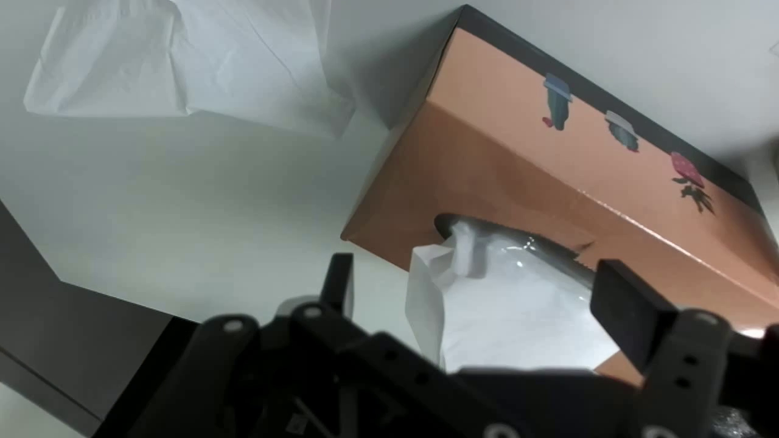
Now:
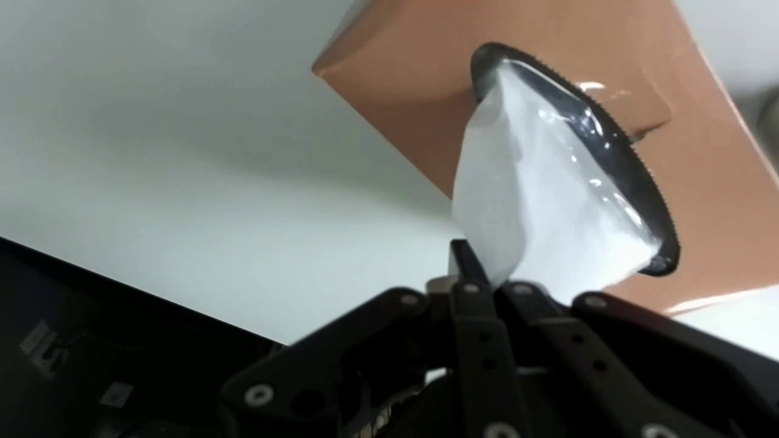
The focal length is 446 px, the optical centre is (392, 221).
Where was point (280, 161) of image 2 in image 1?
[363, 252]
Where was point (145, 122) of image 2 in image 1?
[266, 239]
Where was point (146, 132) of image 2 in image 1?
[268, 245]
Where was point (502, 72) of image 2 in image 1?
[456, 228]
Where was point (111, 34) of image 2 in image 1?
[234, 190]
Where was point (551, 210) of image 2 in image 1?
[504, 326]
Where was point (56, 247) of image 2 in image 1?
hidden
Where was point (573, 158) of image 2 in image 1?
[529, 275]
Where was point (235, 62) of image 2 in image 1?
[314, 193]
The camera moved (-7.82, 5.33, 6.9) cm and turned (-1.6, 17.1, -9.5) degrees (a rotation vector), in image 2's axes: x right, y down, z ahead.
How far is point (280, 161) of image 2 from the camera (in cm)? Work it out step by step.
Same point in image 1: (363, 252)
Lens distortion: small
Corrected for the turn = (363, 252) rotated by (1.6, -17.1, 9.5) degrees = (219, 224)
Parallax in y = 224 − 161 = 63 px
Pixels from centre = 224 − 221 = 3 px
Depth = (focal length × move down − pixels from centre × move ahead) ÷ parallax = (446 × 5.33 − 3 × 6.9) ÷ 63 = (2377.18 − 20.7) ÷ 63 = 2356.48 ÷ 63 = 37.4 cm
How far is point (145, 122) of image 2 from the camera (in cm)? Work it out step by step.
Same point in image 1: (266, 239)
Lens distortion: small
Corrected for the turn = (266, 239) rotated by (1.6, -17.1, 9.5) degrees = (104, 192)
Parallax in y = 192 − 122 = 70 px
Pixels from centre = 192 − 221 = -29 px
Depth = (focal length × move down − pixels from centre × move ahead) ÷ parallax = (446 × 5.33 − (-29) × 6.9) ÷ 70 = (2377.18 − (-200.1)) ÷ 70 = 2577.28 ÷ 70 = 36.8 cm
